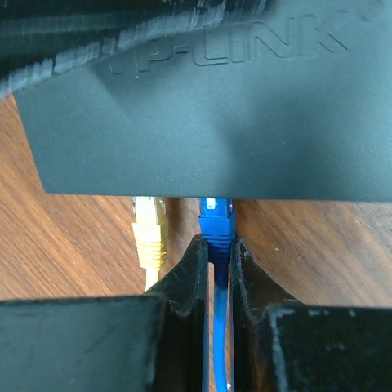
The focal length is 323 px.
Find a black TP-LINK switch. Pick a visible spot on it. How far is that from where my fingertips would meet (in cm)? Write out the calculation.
Where the fingertips would meet: at (219, 239), depth ≈ 14.9 cm
Black TP-LINK switch: at (266, 123), depth ≈ 10.4 cm
Forward = object depth - fingertip depth = 10.4 - 14.9 = -4.5 cm
Right of the fingertips ≈ 1.5 cm
Down from the fingertips ≈ -4.3 cm
Straight-line distance = √(forward² + right² + down²) = √((-4.5)² + 1.5² + (-4.3)²) = 6.4 cm
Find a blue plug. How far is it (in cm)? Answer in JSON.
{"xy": [217, 221], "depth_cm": 12.7}
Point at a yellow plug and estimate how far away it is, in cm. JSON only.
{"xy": [150, 225], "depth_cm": 14.3}
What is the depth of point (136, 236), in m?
0.15
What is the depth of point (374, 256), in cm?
13.6
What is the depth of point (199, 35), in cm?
9.8
